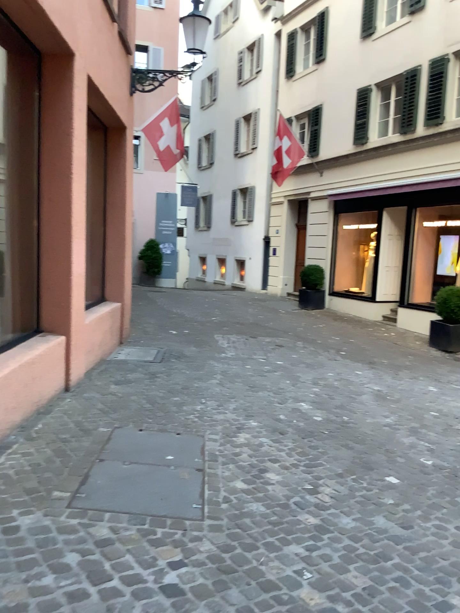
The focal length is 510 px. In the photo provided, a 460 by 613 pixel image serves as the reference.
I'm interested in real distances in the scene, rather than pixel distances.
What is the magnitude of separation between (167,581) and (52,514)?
754mm

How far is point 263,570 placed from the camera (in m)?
2.29

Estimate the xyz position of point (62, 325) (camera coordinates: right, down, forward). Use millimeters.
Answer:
(-1571, 244, 4812)

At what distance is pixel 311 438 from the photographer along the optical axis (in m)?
4.22

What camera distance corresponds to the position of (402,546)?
2.67m

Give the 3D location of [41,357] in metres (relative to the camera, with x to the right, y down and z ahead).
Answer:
(-1.55, 0.47, 4.20)

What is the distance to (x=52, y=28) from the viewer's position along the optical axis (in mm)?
4125

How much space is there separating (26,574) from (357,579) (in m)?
1.43

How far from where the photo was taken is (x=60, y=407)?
4.30 meters

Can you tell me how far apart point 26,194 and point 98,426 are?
231 cm

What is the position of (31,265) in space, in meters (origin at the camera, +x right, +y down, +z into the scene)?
(-1.88, -0.32, 4.84)

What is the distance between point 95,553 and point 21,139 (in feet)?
12.4

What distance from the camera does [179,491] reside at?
2.98 m

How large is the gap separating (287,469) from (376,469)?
69 cm

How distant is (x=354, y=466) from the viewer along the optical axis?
12.2ft

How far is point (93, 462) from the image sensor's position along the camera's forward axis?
324cm

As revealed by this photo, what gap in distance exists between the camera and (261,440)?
13.3 ft
